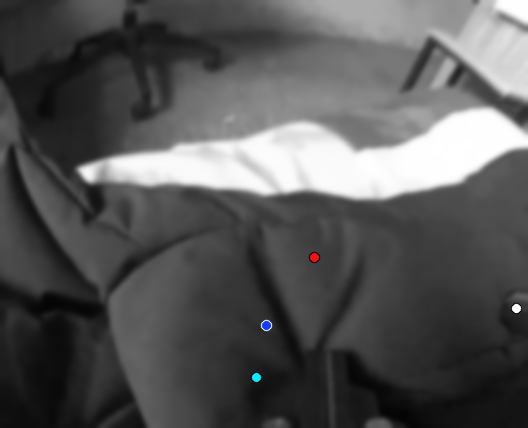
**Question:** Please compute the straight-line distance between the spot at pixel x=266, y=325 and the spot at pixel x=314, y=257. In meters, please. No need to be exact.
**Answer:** It's about 0.04 m.

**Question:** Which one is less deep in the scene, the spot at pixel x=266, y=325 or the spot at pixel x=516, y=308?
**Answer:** That's the spot at pixel x=266, y=325.

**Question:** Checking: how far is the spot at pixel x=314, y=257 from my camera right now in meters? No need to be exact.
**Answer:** 0.14 m, roughly.

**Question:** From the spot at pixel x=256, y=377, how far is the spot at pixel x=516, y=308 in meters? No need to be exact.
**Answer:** The distance is about 0.15 m.

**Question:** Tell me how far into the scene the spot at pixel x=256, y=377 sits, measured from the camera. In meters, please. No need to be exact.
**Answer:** I'd say 0.10 m.

